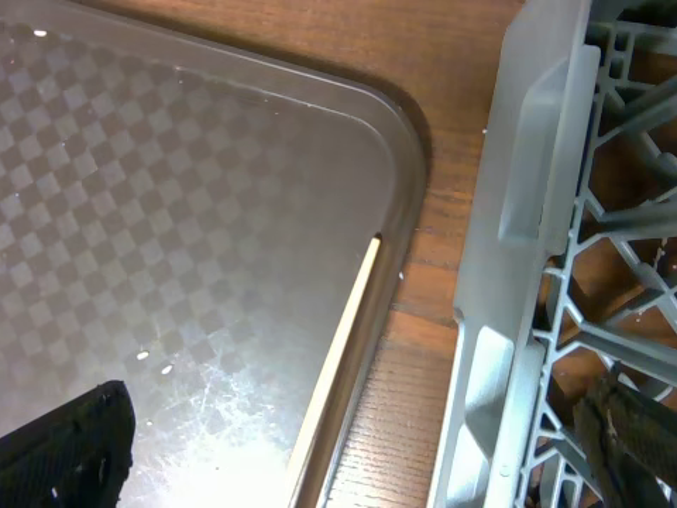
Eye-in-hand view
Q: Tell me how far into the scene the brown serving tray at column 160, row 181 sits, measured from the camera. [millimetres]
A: around 251 mm
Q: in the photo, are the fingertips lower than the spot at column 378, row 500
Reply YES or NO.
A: NO
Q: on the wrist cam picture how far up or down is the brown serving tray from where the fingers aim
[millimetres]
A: up: 2 mm
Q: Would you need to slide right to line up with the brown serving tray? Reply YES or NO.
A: NO
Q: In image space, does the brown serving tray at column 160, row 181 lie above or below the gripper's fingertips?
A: above
